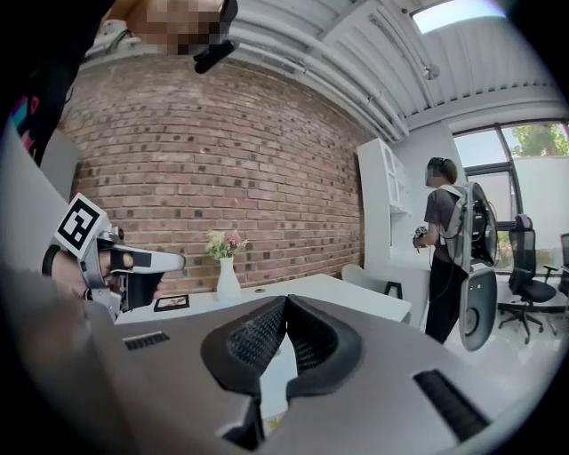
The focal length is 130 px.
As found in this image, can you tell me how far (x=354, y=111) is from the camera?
139.7 cm

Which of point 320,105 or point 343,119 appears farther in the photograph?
point 343,119

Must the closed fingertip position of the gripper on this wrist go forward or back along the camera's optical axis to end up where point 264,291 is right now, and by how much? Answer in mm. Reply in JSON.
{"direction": "forward", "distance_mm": 572}

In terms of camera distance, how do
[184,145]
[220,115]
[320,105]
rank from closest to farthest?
[184,145], [220,115], [320,105]

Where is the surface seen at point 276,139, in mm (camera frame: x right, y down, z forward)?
(-79, -626, 846)

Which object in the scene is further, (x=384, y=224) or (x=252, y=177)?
(x=384, y=224)

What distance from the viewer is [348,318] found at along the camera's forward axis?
0.068 metres

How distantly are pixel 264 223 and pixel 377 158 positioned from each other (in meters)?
1.222

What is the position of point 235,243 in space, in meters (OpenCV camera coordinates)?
(-0.220, 0.064, 0.547)

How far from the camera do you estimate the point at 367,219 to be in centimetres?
119.8

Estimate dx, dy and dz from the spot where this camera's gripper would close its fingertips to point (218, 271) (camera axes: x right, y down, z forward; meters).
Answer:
(-0.361, 0.175, 0.550)

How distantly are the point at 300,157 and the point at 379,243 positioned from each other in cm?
101.6

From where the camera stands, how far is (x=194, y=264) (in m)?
0.599

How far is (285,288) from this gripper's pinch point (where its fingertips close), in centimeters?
66.9

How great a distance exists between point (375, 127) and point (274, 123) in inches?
77.64

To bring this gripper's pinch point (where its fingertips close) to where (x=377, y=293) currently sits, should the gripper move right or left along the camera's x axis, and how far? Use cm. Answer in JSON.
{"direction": "right", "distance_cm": 46.1}

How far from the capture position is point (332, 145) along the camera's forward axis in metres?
1.136

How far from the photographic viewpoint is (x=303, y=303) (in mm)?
92

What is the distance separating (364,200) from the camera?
4.021 ft

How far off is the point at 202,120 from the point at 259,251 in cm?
88.0

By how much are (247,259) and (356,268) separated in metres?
0.876

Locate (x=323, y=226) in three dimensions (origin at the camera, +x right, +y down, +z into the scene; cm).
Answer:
(27.9, -2.1, 102.5)

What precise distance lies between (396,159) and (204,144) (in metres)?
1.949

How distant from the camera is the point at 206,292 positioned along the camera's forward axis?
610 mm

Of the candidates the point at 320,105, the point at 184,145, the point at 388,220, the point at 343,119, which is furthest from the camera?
the point at 343,119

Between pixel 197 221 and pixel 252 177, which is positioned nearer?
pixel 197 221

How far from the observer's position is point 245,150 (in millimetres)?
742
